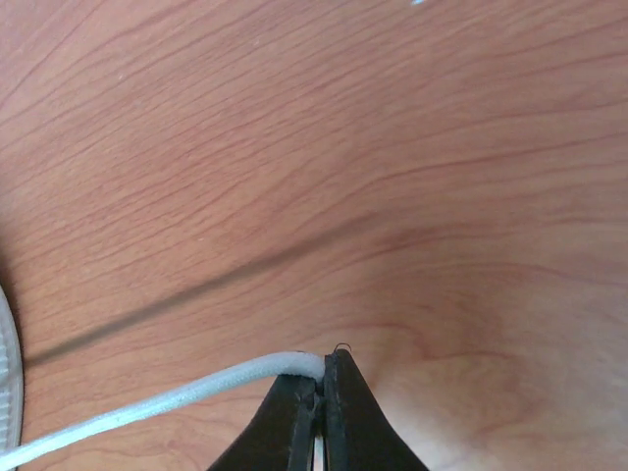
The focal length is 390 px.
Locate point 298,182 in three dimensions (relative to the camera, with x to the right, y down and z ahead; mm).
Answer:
(-5, -18, 132)

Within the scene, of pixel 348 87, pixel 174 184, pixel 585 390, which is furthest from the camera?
pixel 174 184

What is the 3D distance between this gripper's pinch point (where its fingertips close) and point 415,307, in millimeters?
38

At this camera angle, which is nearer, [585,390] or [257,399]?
[585,390]

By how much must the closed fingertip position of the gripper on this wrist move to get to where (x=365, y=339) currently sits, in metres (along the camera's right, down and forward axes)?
(0.015, -0.001, 0.026)

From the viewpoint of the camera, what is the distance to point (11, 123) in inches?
7.58

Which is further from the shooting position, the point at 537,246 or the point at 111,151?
the point at 111,151

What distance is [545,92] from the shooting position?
4.14 inches

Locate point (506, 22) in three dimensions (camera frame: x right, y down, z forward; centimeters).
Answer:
(5.5, -6.1, 10.9)

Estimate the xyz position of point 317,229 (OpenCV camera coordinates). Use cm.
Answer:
(0.1, -0.2, 12.9)

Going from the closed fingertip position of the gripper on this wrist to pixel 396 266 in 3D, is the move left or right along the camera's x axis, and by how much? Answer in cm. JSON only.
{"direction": "right", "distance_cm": 2.4}

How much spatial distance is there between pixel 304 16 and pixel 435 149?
6.7cm

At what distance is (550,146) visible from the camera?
104mm

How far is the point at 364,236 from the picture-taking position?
12.3cm

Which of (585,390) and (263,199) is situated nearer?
(585,390)

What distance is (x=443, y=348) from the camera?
0.113 m

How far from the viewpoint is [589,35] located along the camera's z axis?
0.334 ft

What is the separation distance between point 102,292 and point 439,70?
0.157 meters

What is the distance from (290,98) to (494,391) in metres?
0.112

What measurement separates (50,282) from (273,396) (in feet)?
0.525

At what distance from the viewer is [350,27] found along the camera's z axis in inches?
5.00

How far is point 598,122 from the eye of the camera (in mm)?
100

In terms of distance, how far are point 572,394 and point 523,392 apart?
12mm

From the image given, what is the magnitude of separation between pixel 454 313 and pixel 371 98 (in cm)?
7.1

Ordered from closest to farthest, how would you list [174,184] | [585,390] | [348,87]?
[585,390], [348,87], [174,184]

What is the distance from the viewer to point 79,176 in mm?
172

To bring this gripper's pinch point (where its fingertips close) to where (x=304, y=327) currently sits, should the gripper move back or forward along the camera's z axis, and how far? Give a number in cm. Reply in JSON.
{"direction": "forward", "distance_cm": 3.4}
